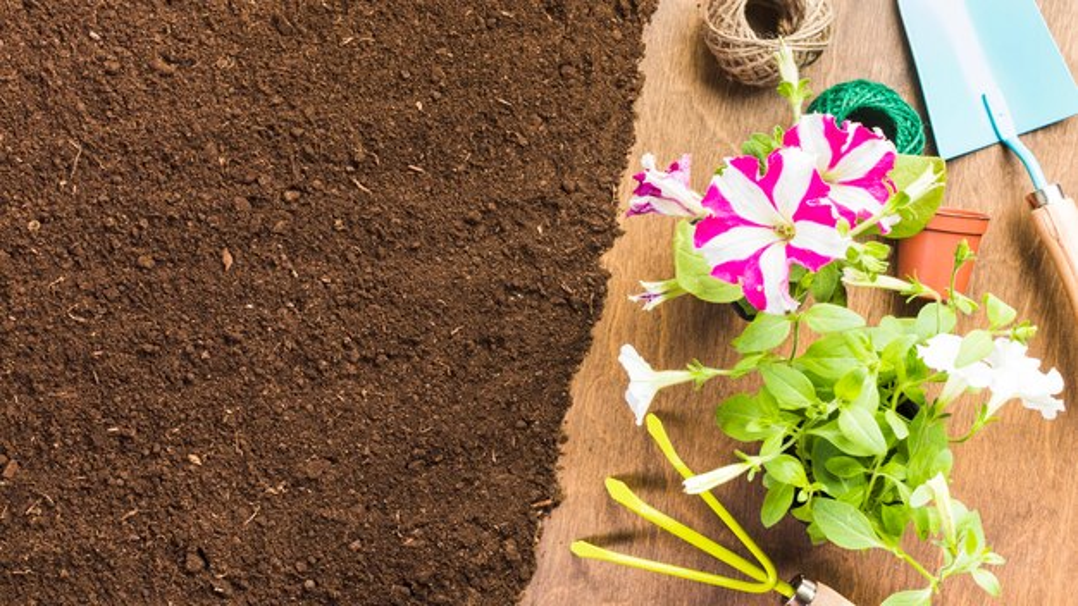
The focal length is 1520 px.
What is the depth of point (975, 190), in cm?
88.0
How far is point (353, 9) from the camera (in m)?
0.867
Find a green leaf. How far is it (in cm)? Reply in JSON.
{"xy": [916, 191], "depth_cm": 73.5}
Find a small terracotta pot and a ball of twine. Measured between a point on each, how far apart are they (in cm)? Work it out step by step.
Small terracotta pot: at (941, 248), depth ≈ 83.0 cm
Ball of twine: at (875, 112), depth ≈ 85.3 cm
Gap across the image ≈ 8.3 cm
Depth gap = 85.3 - 83.0 = 2.3 cm
Distance = √(gap across the image² + depth gap²) = √(8.3² + 2.3²) = 8.6 cm
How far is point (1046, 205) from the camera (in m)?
0.844
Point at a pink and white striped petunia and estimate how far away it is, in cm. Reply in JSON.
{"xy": [768, 226], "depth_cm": 70.6}
